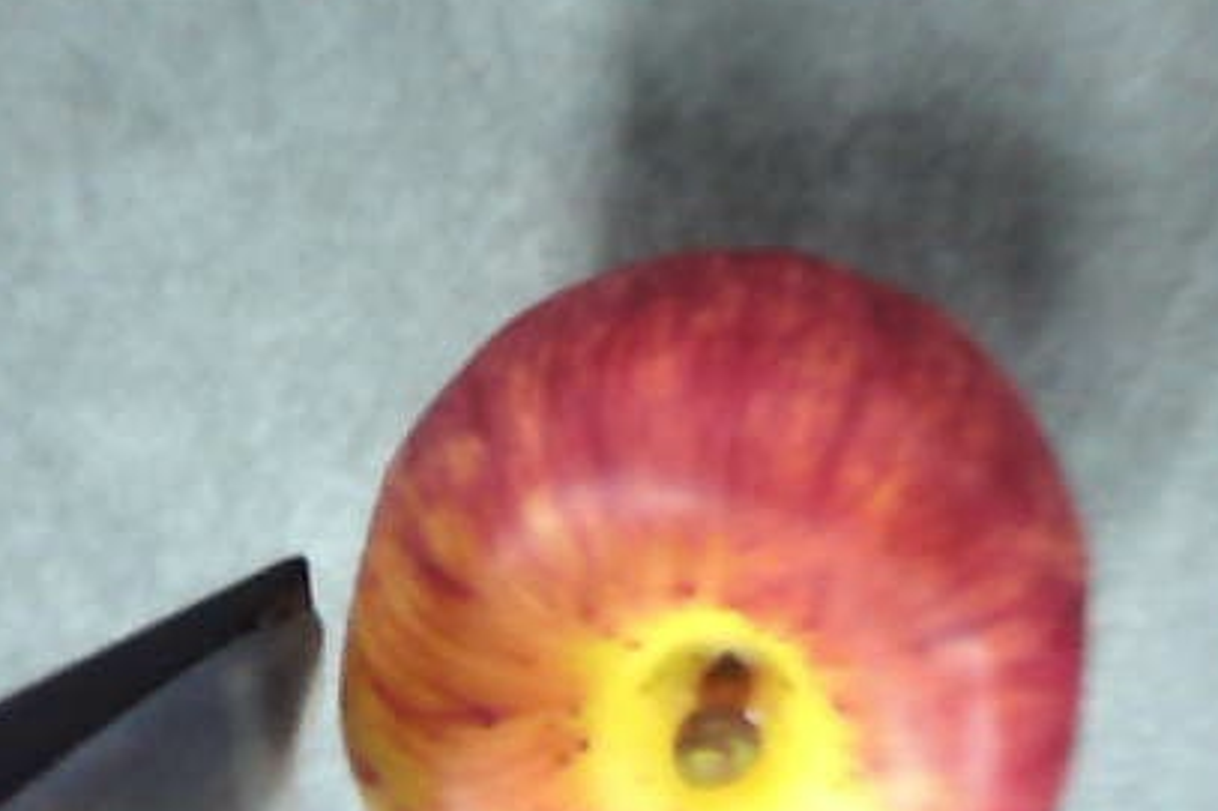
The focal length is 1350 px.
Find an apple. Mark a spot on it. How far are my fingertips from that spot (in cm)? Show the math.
Where the fingertips would meet: at (800, 597), depth ≈ 13.4 cm
Apple: at (713, 641), depth ≈ 11.2 cm
Forward = object depth - fingertip depth = 11.2 - 13.4 = -2.2 cm
Right of the fingertips ≈ -0.7 cm
Down from the fingertips ≈ -0.1 cm
Distance = √(forward² + right² + down²) = √((-2.2)² + (-0.7)² + (-0.1)²) = 2.3 cm
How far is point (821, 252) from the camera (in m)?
0.173
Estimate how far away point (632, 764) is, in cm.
11.4
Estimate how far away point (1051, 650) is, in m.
0.113
